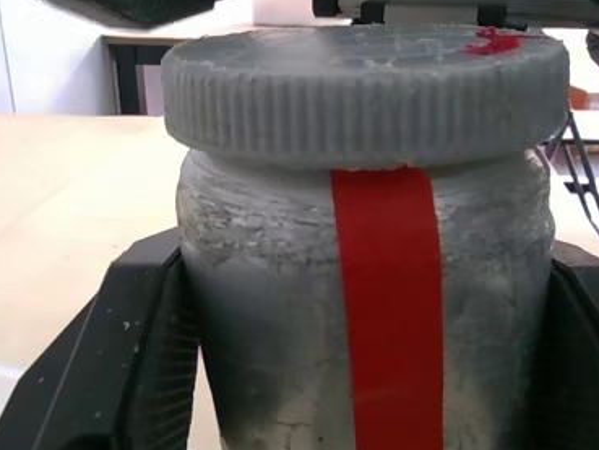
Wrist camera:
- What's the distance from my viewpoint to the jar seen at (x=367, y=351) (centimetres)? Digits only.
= 6.8
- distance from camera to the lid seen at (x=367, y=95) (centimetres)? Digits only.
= 6.0
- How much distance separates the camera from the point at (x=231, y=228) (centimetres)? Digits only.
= 7.0
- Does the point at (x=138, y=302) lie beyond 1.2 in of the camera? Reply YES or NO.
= YES.
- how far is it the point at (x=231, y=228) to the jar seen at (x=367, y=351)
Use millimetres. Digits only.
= 20
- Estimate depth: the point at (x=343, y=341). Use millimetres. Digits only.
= 68
